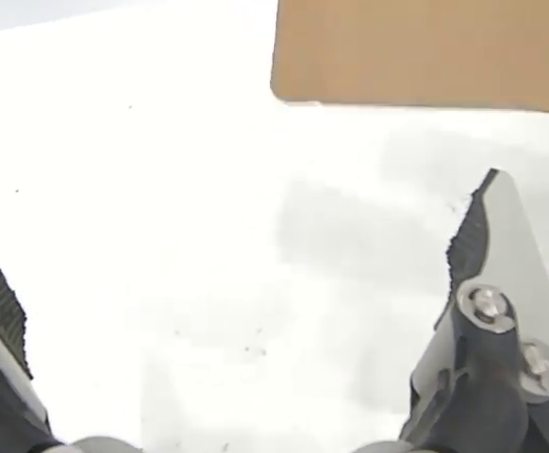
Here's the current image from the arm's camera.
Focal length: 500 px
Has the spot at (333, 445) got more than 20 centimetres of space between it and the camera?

yes

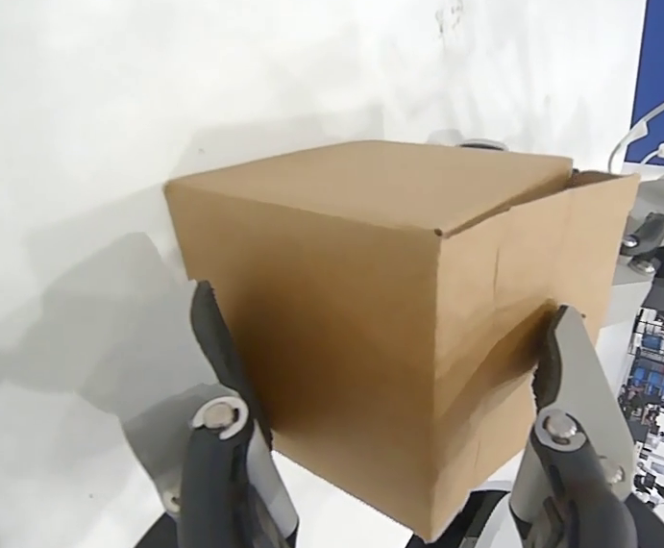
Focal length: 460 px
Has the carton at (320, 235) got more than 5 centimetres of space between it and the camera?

yes

